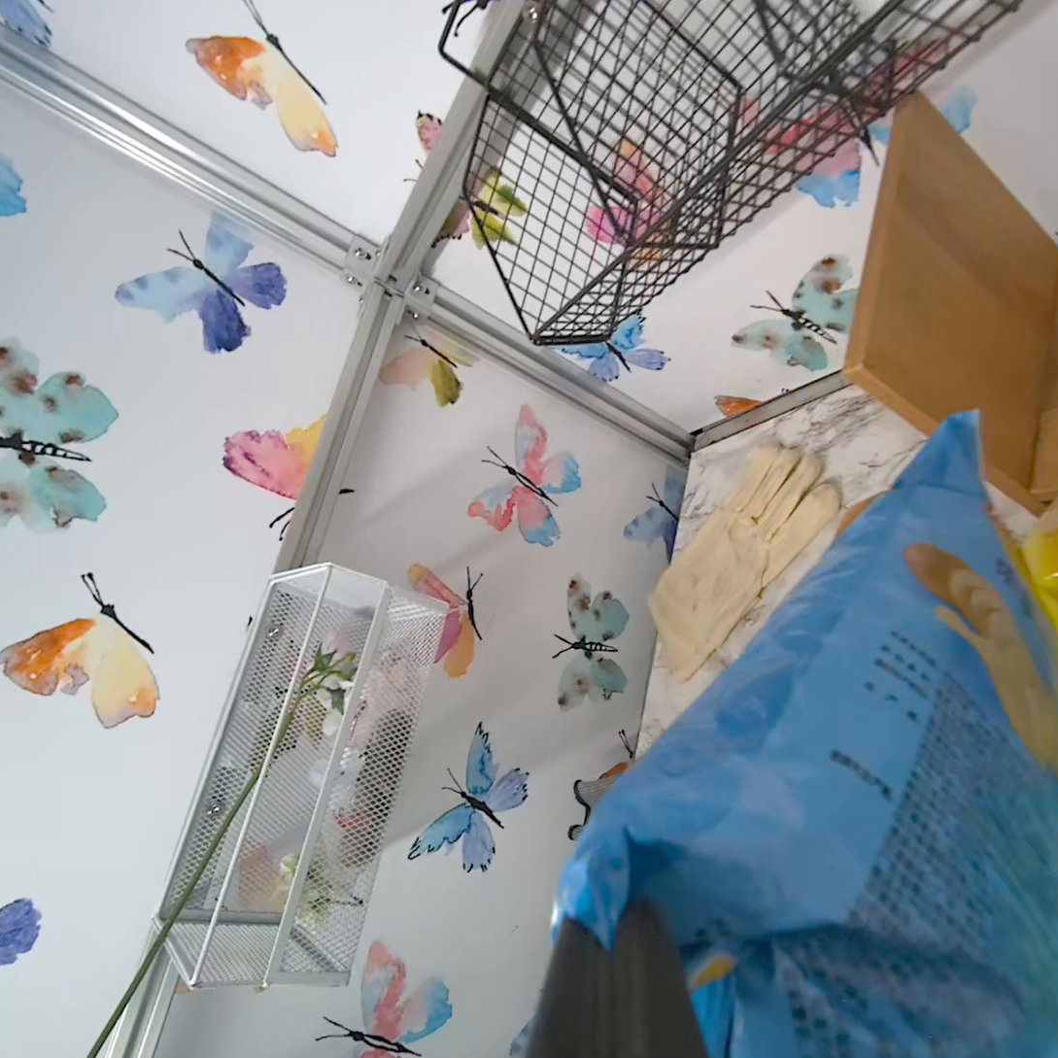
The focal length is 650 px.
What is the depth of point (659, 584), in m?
0.758
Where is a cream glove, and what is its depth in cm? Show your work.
Location: (774, 512)
Edge pixels: (658, 633), (817, 458)
Size in pixels = √((817 − 658)² + (633 − 458)²) = 236 px
Real size ≈ 24.0 cm
Distance = focal length × real size / size in pixels = 650 × 24.0 / 236 = 66.1 cm
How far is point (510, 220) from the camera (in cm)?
57.9
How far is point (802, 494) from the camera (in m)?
0.608
